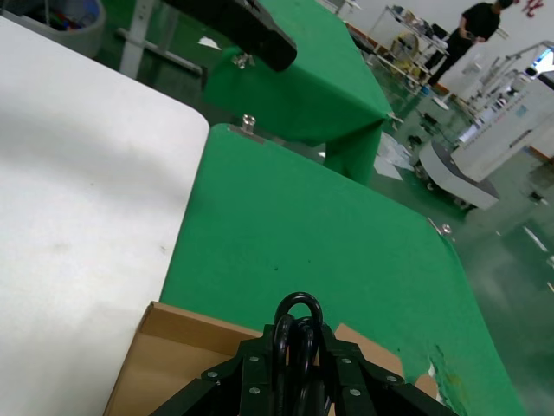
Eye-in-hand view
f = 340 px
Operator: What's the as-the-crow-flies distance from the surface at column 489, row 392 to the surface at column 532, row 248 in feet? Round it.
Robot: 11 feet
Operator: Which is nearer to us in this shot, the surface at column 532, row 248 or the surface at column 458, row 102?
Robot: the surface at column 532, row 248
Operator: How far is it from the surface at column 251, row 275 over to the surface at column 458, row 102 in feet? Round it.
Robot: 22 feet
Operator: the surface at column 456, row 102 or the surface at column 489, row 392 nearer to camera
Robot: the surface at column 489, row 392
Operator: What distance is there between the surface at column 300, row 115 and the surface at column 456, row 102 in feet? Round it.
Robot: 20 feet
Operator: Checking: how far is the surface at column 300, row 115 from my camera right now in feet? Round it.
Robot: 4 feet
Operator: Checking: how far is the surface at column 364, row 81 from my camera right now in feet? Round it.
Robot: 4 feet
